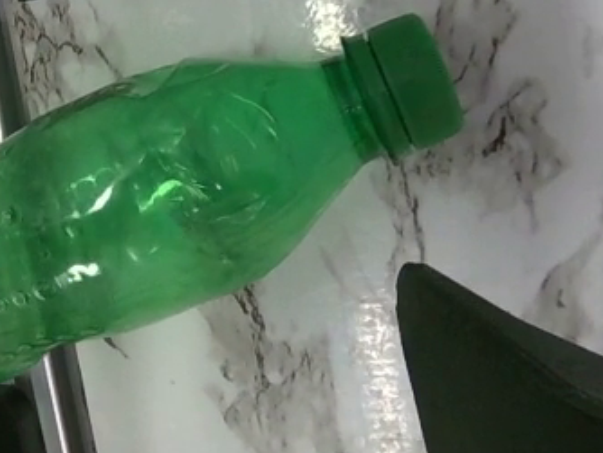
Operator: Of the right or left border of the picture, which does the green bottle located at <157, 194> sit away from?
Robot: Right.
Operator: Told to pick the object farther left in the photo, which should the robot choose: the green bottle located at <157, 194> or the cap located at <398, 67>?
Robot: The green bottle.
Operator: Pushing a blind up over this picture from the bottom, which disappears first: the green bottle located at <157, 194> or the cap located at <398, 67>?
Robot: The green bottle.
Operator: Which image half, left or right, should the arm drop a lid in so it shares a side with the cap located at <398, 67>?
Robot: Right.
